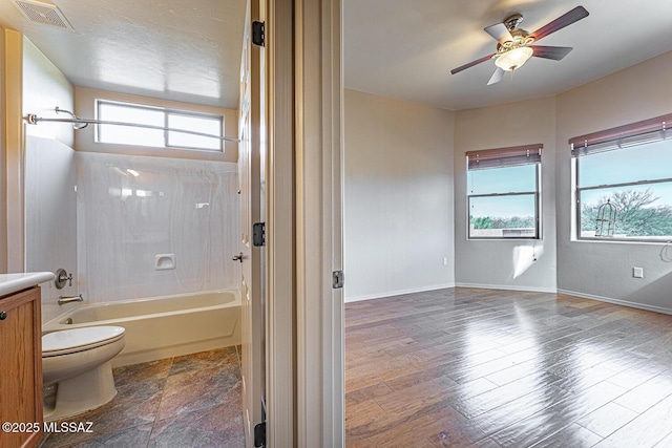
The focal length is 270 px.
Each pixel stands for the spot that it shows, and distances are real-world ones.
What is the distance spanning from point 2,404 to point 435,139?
477cm

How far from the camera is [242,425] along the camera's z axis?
4.95ft

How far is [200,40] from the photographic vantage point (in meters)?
2.06

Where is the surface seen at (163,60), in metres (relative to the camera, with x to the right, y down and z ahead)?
(-1.43, -1.36, 2.27)

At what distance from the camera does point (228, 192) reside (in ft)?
10.4

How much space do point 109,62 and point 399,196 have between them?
3455mm

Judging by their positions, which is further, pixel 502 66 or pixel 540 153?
pixel 540 153

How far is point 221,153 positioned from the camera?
3.16 m

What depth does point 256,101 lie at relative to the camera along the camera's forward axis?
1.13 metres

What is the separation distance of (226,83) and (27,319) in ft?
7.63

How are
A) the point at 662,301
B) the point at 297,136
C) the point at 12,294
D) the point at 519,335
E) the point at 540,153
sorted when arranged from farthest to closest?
the point at 540,153 > the point at 662,301 > the point at 519,335 > the point at 12,294 > the point at 297,136

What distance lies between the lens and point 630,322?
284cm

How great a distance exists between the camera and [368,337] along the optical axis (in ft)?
8.41

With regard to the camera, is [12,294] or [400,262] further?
[400,262]

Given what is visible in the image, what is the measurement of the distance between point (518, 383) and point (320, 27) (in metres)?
2.29

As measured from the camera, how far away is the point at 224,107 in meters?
3.20

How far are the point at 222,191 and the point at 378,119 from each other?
2.33 meters

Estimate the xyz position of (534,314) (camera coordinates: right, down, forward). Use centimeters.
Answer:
(227, 103, 312)

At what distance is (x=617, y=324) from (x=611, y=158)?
2085 mm

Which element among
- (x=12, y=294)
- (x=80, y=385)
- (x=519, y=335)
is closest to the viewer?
(x=12, y=294)

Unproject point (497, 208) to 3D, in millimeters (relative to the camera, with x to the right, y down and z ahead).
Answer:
(2503, -245, 4258)

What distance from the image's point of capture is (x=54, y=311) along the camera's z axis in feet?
7.13

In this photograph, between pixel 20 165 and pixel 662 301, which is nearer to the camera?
pixel 20 165
